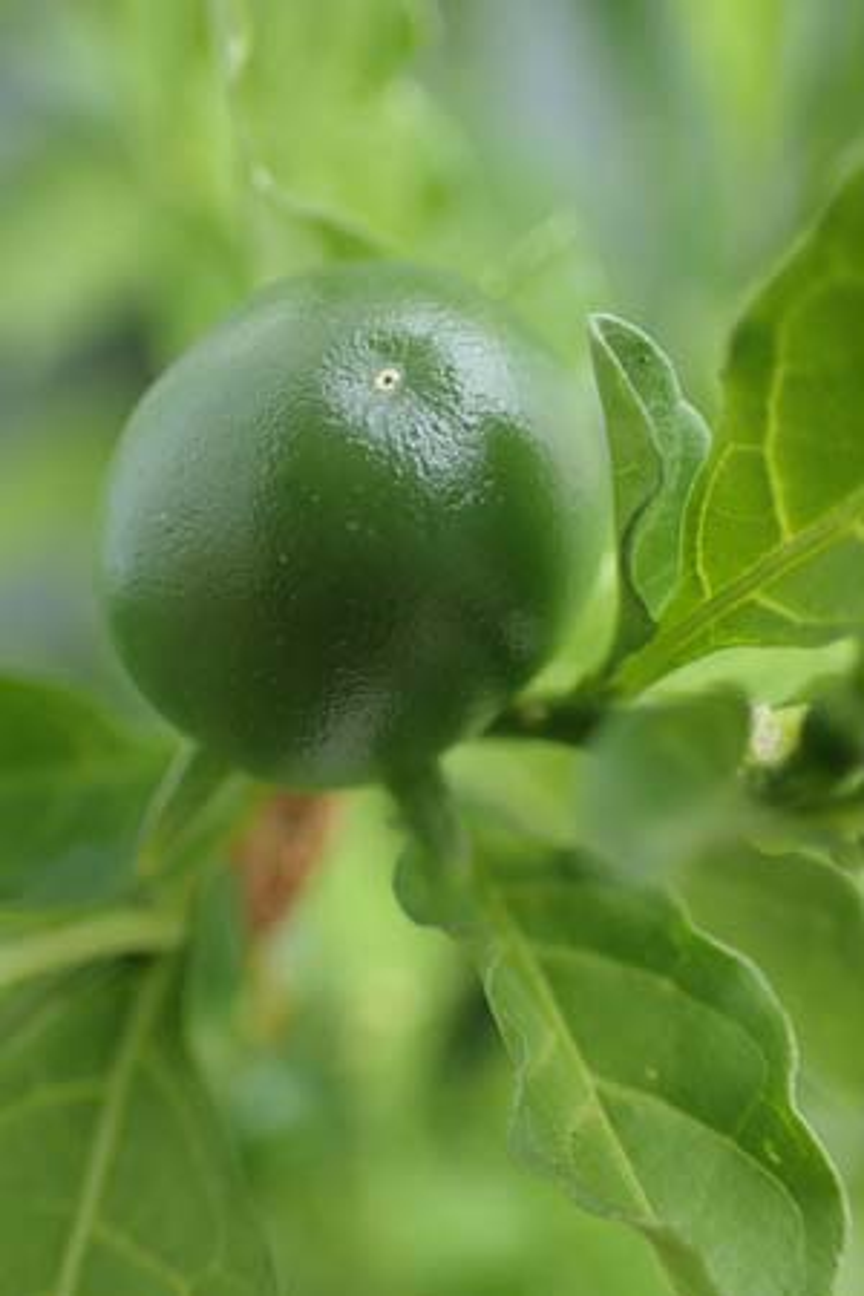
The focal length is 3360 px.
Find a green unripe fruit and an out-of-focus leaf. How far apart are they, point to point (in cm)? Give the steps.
Green unripe fruit: at (352, 525), depth ≈ 9.8 cm
Out-of-focus leaf: at (663, 781), depth ≈ 9.3 cm
Offset in the image plane ≈ 1.1 cm
Depth offset = 9.8 − 9.3 = 0.5 cm
Distance = √(offset in the image plane² + depth offset²) = √(1.1² + 0.5²) = 1.2 cm
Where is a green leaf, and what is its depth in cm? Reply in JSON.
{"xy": [646, 456], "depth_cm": 9.8}
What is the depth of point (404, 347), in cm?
10.1
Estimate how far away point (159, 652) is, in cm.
10.2
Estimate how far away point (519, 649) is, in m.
0.102
